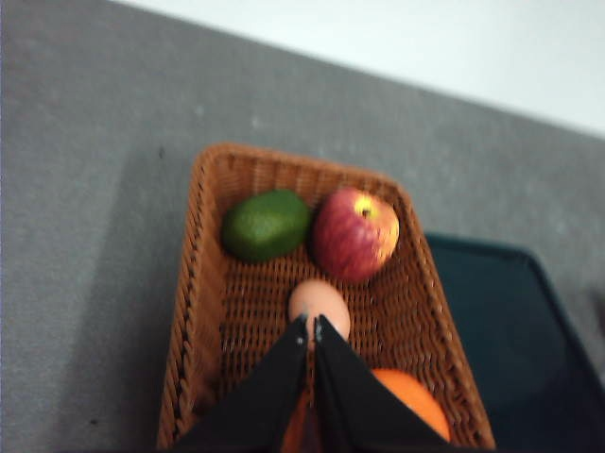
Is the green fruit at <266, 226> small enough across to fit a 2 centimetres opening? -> No.
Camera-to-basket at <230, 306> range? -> 32.8 centimetres.
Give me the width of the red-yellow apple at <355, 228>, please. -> 6.8 centimetres.
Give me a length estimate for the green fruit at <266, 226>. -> 7.4 centimetres.
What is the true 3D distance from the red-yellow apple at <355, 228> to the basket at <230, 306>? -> 11.3 centimetres.
